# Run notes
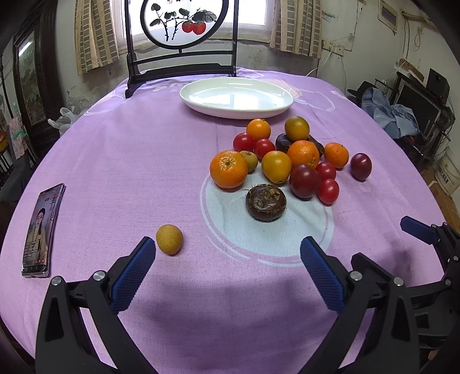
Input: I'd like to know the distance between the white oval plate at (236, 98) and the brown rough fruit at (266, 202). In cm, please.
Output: 31.0 centimeters.
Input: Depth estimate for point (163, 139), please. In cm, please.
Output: 27.0 centimeters.
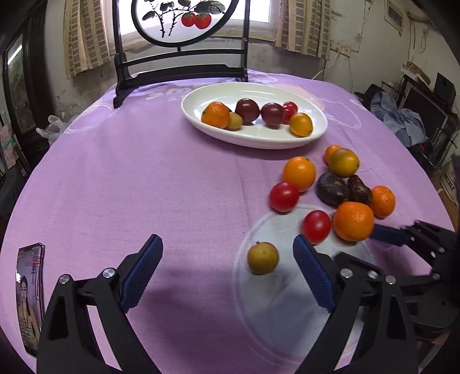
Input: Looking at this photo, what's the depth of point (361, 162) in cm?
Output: 23.8 centimeters.
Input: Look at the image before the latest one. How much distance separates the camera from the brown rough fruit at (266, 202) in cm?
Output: 17.3 centimeters.
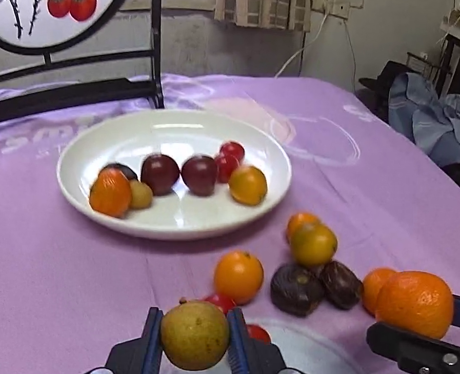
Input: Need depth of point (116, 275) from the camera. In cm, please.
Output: 23.7 centimeters.
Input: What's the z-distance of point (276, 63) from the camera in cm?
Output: 120.2 centimeters.
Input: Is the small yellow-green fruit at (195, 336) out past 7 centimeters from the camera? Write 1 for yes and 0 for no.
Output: 1
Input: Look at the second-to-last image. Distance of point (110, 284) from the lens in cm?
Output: 5.8 centimeters.
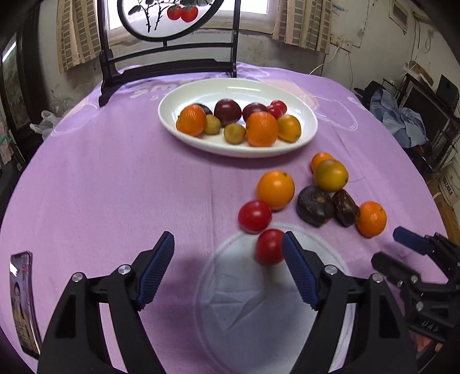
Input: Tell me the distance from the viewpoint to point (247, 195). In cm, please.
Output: 18.8 centimeters.
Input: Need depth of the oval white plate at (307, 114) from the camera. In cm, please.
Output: 26.2 centimeters.
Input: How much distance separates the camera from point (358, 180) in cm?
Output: 21.4 centimeters.
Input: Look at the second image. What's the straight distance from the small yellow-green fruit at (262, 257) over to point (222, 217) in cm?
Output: 6.1 centimeters.
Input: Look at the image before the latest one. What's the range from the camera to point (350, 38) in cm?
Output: 121.4 centimeters.
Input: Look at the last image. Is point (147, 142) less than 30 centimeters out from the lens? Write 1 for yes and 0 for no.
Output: 1
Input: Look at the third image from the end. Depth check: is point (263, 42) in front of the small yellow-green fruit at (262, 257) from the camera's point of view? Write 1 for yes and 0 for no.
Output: 0
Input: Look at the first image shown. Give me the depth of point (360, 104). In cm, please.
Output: 85.4 centimeters.
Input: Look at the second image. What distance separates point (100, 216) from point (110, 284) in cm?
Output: 13.5 centimeters.
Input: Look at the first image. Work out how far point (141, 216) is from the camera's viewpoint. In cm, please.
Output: 17.7 centimeters.
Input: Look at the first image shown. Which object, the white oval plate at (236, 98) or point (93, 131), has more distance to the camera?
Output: The white oval plate at (236, 98).
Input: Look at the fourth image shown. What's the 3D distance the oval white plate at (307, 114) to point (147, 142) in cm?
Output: 26.3 centimeters.
